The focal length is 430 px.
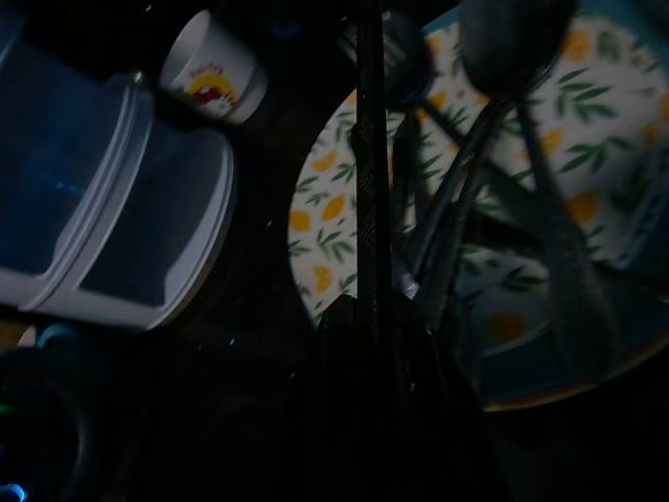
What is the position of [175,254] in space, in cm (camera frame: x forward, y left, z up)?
(40.1, 15.5, -0.4)

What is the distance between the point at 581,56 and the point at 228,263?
285mm

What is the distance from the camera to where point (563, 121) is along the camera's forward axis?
0.185 meters

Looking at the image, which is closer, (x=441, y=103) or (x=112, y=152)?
(x=441, y=103)

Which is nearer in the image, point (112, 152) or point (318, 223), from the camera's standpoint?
point (318, 223)

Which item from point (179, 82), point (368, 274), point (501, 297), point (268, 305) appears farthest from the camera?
point (179, 82)

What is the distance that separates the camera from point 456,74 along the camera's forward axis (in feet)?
0.766

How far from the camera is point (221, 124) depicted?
48.3 cm

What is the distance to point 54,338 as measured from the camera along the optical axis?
39.6cm

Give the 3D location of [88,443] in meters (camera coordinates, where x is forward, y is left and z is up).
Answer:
(0.332, 0.197, -0.152)

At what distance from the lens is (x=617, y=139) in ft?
0.561

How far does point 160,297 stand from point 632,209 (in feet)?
1.214

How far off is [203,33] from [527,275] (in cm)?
37.5

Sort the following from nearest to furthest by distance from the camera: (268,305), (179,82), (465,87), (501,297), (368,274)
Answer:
1. (368,274)
2. (501,297)
3. (465,87)
4. (268,305)
5. (179,82)

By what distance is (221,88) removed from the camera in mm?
426

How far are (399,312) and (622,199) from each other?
0.126 metres

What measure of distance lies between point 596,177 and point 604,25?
2.93 inches

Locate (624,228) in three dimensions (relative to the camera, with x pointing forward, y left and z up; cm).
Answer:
(16.0, -10.9, 0.9)

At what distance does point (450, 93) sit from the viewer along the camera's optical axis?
0.232 meters

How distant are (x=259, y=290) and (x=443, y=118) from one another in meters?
0.177

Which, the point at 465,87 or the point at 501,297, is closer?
the point at 501,297

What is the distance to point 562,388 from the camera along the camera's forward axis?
0.148 m

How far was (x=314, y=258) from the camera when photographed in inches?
10.14
